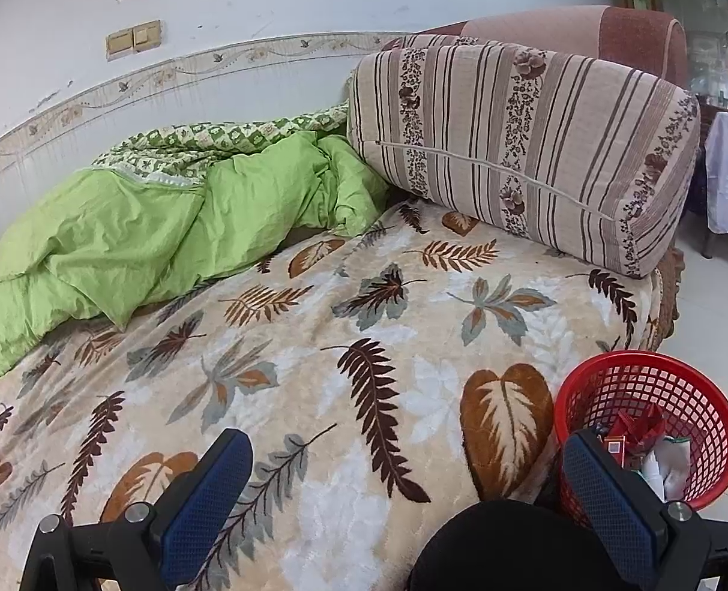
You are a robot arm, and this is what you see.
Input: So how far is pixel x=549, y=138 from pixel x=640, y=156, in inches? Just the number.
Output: 6.1
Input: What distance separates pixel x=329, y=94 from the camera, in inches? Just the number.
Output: 45.1
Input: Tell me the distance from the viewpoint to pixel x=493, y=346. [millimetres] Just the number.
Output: 399
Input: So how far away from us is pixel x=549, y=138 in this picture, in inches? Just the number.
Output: 19.5
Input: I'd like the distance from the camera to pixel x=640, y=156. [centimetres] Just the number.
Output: 37.9
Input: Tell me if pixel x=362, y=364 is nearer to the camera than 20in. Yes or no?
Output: Yes.
